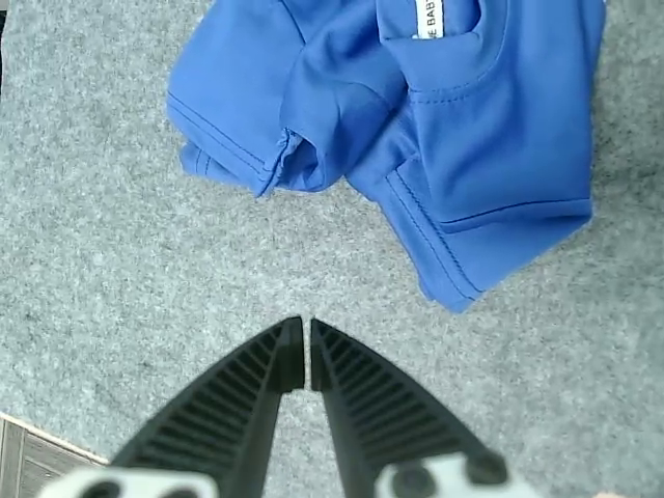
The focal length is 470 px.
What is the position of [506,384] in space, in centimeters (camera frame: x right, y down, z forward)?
(9.0, 6.9, 24.0)

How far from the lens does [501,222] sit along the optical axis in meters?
0.20

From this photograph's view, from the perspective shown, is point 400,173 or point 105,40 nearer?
point 400,173

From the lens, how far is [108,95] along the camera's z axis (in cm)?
31.3

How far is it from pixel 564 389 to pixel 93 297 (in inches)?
11.72

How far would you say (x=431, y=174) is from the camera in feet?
0.63

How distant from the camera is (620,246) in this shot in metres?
0.22

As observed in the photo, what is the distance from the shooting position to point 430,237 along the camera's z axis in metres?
0.23

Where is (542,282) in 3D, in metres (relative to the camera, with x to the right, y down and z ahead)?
(0.105, 0.016, 0.232)

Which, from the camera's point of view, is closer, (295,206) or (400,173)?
(400,173)

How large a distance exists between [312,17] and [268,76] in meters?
0.04

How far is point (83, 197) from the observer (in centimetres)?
32.5

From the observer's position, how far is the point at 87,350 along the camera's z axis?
0.33 meters

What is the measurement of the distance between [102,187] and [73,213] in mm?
31

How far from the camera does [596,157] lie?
0.22 meters

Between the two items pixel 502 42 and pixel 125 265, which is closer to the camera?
pixel 502 42

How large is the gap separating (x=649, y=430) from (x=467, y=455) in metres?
0.20
